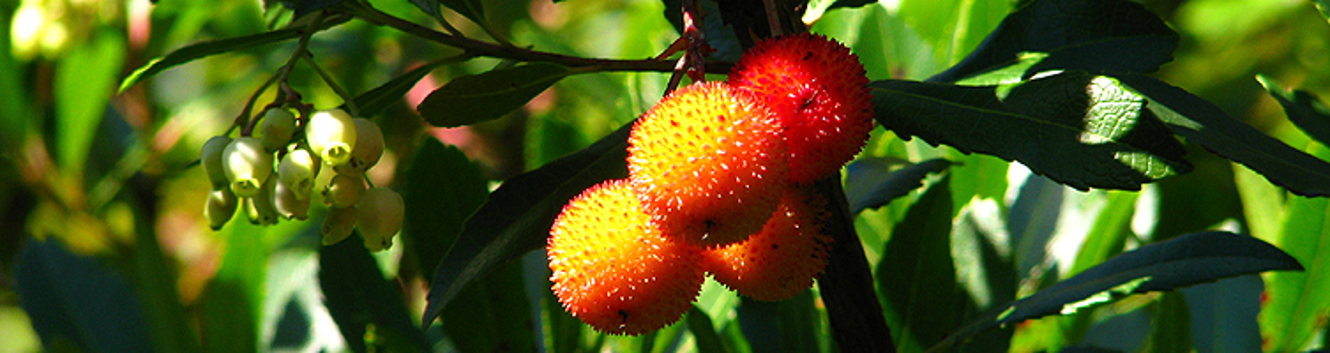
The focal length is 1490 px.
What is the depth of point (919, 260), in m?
0.255
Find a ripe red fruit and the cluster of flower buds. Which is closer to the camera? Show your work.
Ripe red fruit: at (709, 165), depth ≈ 17.5 cm
Cluster of flower buds: at (295, 172), depth ≈ 21.2 cm
Comparison: 17.5 < 21.2
Closer to the camera: ripe red fruit
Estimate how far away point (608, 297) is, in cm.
19.1
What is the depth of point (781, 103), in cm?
18.2
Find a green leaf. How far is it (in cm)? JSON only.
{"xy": [1041, 126], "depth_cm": 18.4}
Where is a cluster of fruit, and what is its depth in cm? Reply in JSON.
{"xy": [716, 189], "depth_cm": 17.3}
